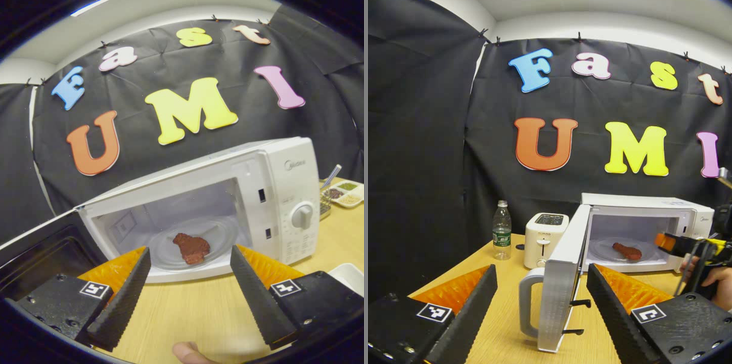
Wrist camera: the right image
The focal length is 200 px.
Q1. How far away from the viewer does point (400,180) sit in m? Digits only.
A1. 0.572

Q2. How far away from the viewer does point (508,218) sit in m? Digits only.
A2. 0.582

Q3. How far away from the viewer does point (459,267) sit in m? Digits only.
A3. 0.459

Q4. How far away from the viewer does point (453,127) sit in m? Digits only.
A4. 0.777

Q5. How far away from the viewer does point (498,292) sit in m? Digits only.
A5. 0.379

Q6. How far away from the viewer does point (414,240) sit in m? Digits only.
A6. 0.627

